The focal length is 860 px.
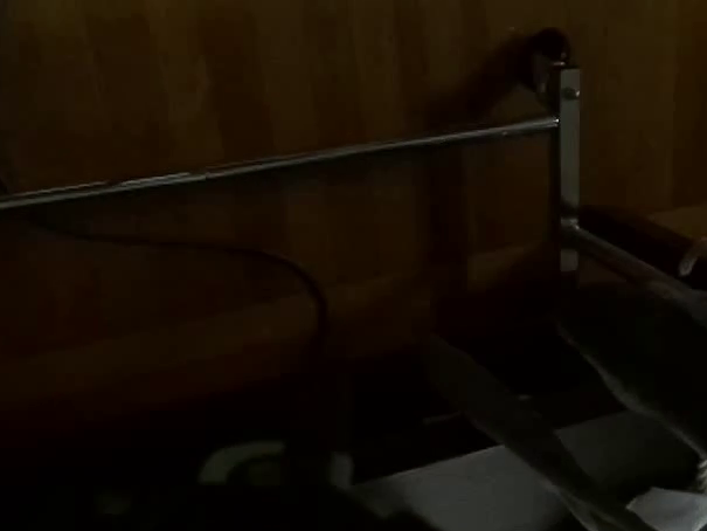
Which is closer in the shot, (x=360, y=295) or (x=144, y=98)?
(x=144, y=98)

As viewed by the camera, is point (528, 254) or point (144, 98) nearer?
point (144, 98)

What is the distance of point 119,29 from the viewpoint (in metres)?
0.83

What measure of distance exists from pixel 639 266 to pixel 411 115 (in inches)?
11.66

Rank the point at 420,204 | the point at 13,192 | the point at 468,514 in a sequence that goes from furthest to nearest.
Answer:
the point at 420,204 → the point at 13,192 → the point at 468,514

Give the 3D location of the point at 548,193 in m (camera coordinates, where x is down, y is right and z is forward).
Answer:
(-0.086, 0.235, 1.017)

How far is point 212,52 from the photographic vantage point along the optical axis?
0.86 meters

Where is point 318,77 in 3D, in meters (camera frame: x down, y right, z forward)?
(-0.195, -0.035, 0.902)

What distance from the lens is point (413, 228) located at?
3.240 ft

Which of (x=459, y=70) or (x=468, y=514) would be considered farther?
(x=459, y=70)

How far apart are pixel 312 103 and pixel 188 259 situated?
20.9 cm

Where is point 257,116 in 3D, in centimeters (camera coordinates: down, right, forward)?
(-15.3, -9.7, 89.5)

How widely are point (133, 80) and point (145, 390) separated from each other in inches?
12.96

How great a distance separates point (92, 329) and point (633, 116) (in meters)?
0.68

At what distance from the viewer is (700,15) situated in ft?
3.36

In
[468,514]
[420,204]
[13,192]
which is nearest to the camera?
[468,514]

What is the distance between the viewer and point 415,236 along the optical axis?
992mm

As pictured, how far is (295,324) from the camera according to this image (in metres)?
0.98

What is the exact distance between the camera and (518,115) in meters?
0.98

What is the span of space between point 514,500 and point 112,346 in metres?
0.48

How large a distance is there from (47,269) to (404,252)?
381mm

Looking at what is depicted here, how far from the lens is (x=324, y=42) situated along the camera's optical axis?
0.89 metres

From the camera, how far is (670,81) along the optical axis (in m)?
1.04
